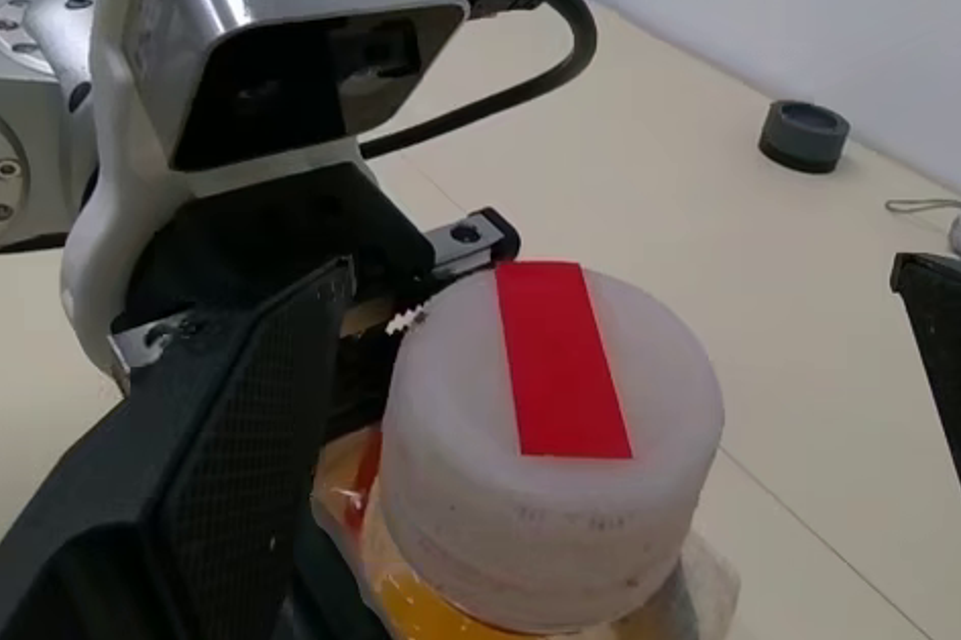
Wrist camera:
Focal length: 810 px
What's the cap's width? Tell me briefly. 0.037 m
